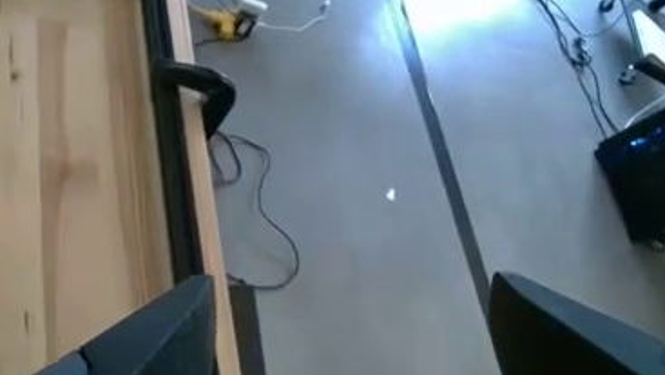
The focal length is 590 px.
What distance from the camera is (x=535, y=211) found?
223.9cm

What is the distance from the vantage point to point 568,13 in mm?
3137

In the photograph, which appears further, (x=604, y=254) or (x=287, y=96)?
(x=604, y=254)

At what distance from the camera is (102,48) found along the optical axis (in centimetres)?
51.1

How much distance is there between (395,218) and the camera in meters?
1.827

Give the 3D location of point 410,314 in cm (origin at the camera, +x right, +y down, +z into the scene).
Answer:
(22.2, 36.5, 169.5)

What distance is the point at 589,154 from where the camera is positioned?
8.658ft

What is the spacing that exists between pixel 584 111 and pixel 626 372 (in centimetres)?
295.6

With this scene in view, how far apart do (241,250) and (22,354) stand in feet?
3.632

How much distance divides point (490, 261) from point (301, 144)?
758mm

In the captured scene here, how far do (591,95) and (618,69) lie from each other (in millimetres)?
416

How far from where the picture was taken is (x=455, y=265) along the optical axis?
1.886 m

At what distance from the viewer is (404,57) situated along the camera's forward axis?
2.220 metres

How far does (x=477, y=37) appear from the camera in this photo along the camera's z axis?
8.385ft

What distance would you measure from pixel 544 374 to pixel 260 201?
150.9 centimetres

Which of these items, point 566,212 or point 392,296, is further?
point 566,212

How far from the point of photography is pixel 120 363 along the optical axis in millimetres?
70

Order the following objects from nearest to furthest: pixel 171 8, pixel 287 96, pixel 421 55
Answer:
pixel 171 8
pixel 287 96
pixel 421 55

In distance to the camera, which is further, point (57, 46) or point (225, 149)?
point (225, 149)

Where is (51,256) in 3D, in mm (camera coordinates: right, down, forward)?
(-205, 50, 415)

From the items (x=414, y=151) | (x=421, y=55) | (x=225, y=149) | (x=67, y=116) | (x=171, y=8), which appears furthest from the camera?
(x=421, y=55)

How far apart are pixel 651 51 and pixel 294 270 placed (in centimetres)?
253.8

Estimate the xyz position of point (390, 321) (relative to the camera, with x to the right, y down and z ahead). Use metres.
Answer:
(0.160, 0.376, 1.648)
